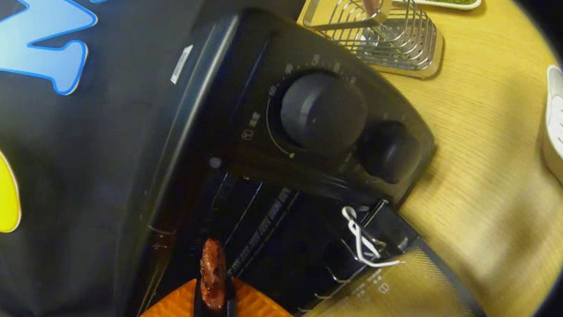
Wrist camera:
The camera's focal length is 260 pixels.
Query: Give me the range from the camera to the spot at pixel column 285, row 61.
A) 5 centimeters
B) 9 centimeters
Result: B
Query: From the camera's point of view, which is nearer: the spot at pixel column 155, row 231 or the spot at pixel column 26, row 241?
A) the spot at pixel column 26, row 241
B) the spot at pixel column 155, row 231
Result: B
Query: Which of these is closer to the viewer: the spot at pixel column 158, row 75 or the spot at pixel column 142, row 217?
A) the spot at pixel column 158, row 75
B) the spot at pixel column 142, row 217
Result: B
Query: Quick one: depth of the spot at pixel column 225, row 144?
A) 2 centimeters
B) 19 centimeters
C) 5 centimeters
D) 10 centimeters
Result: D
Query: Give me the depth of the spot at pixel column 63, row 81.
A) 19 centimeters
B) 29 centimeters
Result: B
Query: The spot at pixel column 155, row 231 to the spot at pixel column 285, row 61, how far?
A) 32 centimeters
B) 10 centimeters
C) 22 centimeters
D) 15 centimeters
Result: B
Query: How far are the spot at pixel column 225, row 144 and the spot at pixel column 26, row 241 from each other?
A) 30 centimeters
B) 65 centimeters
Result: B
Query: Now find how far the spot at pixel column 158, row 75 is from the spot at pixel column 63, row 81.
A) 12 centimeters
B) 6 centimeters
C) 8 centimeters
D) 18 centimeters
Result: D
